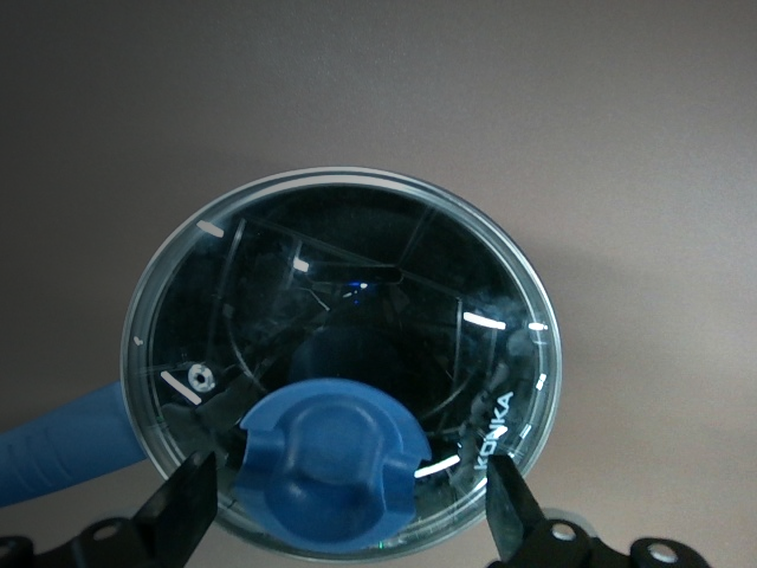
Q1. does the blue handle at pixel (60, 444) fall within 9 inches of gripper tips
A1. yes

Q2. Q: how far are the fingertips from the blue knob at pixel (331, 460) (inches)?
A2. about 0.8 inches

